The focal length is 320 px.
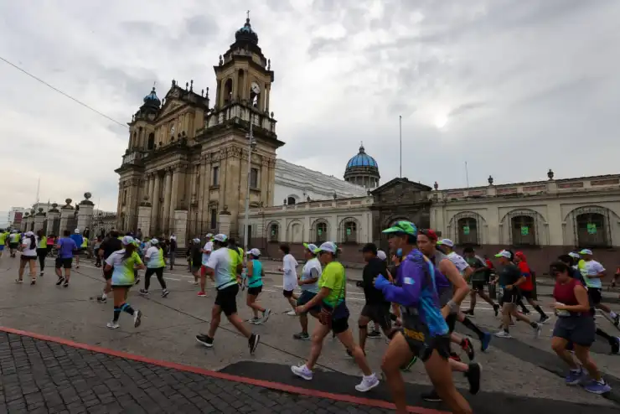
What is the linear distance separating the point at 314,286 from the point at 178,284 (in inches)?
354

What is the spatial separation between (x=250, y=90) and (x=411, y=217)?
75.7 feet

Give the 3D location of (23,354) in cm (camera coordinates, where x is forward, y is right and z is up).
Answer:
(491, -447, -229)

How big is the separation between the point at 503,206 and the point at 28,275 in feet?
79.5

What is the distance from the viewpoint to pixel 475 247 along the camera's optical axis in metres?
19.6

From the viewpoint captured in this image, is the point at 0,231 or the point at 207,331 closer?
the point at 207,331

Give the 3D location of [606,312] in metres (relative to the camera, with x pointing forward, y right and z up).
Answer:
(7.38, 6.93, -2.46)

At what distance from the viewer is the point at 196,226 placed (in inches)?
1332

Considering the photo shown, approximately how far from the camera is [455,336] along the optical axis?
16.7 feet

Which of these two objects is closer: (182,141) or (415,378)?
(415,378)

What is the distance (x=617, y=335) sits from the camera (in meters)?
7.27

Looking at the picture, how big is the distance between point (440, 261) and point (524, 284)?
14.4 feet

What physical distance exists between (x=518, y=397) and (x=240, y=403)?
348 centimetres

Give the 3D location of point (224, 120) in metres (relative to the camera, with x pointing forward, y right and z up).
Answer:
(33.03, -9.00, 9.08)

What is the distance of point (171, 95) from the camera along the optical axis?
135 feet

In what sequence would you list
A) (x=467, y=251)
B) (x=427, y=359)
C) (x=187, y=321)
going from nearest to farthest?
(x=427, y=359) → (x=187, y=321) → (x=467, y=251)

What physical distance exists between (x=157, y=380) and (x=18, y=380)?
1750mm

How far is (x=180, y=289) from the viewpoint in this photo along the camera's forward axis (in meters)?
11.7

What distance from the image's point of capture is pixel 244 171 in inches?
1264

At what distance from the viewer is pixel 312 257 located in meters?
6.45

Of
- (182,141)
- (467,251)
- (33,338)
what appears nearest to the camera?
(33,338)

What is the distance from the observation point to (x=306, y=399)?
3834mm
